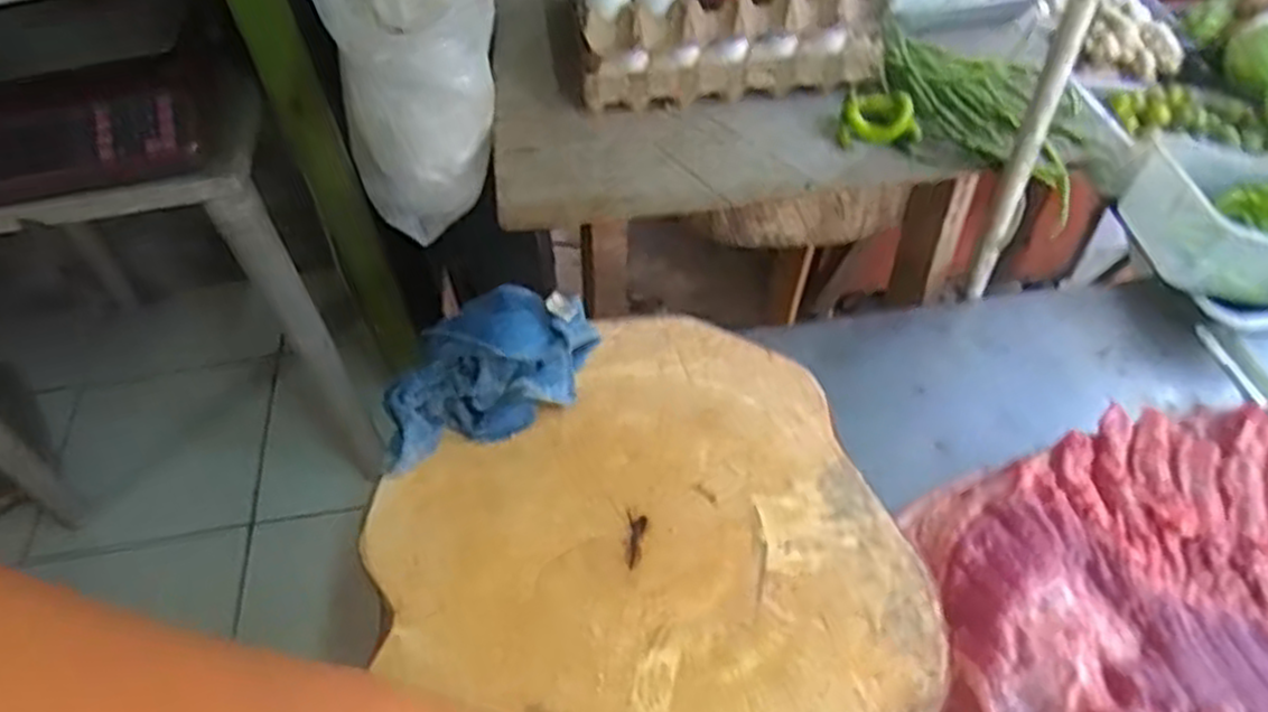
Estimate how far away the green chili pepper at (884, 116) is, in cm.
82.8
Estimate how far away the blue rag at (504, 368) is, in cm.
68.4
